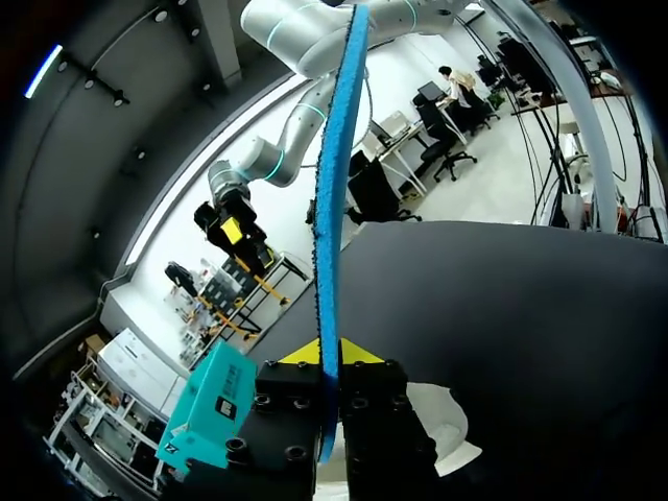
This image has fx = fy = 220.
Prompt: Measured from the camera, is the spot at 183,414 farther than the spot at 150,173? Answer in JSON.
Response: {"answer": false}

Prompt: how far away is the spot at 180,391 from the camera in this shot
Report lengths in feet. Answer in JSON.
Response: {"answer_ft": 7.0}

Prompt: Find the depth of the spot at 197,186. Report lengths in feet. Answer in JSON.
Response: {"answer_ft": 9.1}

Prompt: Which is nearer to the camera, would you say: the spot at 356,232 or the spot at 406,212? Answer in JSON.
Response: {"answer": "spot at 356,232"}

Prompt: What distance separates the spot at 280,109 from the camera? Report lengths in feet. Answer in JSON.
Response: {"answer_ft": 9.3}

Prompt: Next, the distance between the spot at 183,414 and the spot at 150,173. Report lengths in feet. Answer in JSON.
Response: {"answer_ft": 10.7}

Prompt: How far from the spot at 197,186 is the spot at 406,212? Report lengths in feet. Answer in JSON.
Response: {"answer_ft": 10.0}

